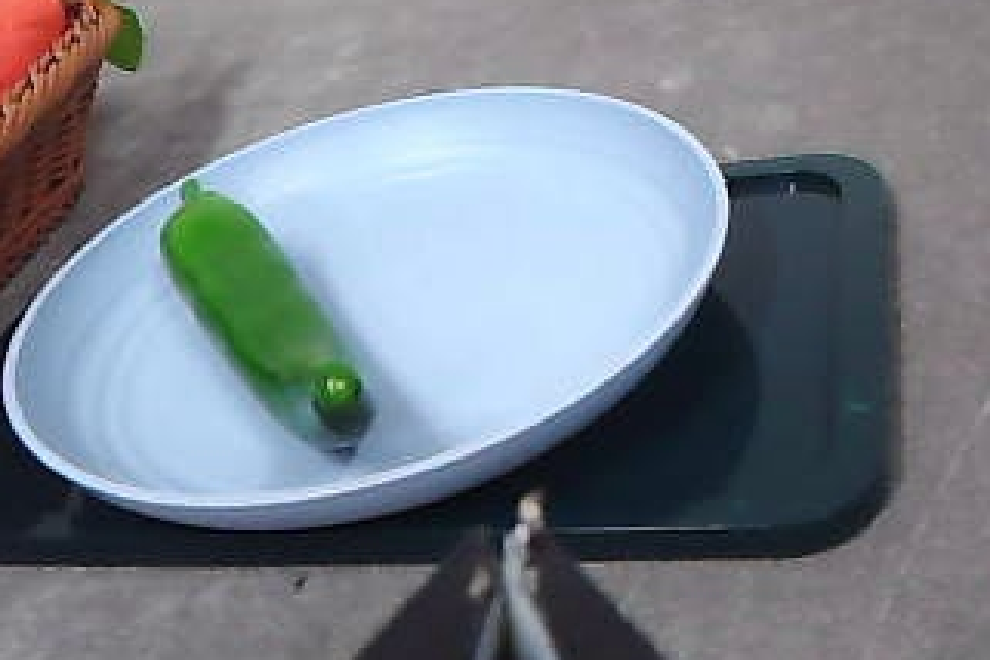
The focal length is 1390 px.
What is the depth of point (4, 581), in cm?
34.7
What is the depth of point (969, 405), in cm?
32.0
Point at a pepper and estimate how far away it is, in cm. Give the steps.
Pixel: (245, 288)
Edge pixels: (220, 344), (305, 287)
Size in the image = √((305 − 220)² + (344 − 287)²) = 102 px
True size ≈ 2.6 cm
Depth = focal length × true size / size in the image = 1390 × 2.6 / 102 = 35.4 cm
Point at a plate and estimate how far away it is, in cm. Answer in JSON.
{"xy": [504, 248], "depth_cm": 40.5}
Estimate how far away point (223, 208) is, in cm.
40.2
